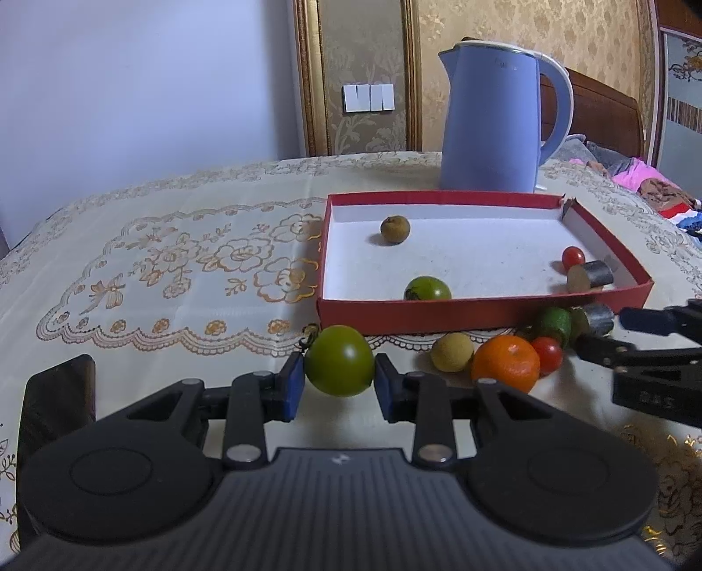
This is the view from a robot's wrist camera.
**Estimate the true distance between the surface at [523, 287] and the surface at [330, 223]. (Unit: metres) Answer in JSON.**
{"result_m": 0.204}

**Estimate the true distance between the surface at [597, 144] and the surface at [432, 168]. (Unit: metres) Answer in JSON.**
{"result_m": 1.559}

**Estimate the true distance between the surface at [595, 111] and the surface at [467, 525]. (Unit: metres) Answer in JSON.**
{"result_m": 2.052}

